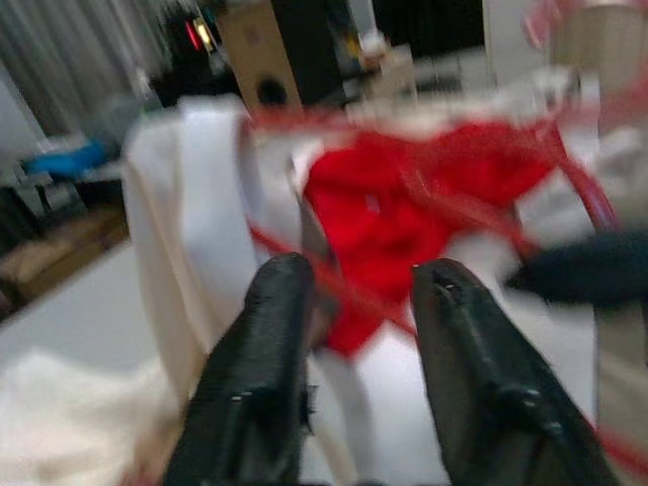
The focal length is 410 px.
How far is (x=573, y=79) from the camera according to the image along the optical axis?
672 mm

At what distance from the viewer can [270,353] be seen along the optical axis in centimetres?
6.4

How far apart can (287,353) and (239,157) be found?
14.7 centimetres

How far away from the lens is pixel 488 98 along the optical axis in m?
0.773

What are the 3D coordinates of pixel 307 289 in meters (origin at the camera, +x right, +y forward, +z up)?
(-0.004, 0.089, -0.009)

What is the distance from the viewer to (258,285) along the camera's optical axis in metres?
0.086

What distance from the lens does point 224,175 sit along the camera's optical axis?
189 millimetres

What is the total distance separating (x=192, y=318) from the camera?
0.205 metres

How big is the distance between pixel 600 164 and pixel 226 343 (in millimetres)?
524

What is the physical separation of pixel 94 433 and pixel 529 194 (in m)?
0.469

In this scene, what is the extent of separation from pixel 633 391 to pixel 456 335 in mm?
249

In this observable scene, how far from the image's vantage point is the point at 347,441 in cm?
26.5

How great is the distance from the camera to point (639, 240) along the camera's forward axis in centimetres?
13.1

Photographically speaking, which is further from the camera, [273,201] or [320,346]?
[320,346]

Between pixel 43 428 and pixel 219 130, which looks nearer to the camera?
pixel 219 130

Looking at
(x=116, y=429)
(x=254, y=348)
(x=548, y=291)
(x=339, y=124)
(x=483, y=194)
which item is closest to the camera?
(x=254, y=348)

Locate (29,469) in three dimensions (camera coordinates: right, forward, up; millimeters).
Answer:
(-216, 299, -163)

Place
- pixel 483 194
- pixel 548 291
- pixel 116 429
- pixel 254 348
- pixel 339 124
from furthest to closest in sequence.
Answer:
pixel 483 194 → pixel 116 429 → pixel 339 124 → pixel 548 291 → pixel 254 348

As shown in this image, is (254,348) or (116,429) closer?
(254,348)

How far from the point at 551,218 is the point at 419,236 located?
5.62 inches

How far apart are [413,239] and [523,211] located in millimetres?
129

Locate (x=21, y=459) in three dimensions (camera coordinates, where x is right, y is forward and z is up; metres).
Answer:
(-0.228, 0.307, -0.160)

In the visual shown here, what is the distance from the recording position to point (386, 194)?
0.478 meters
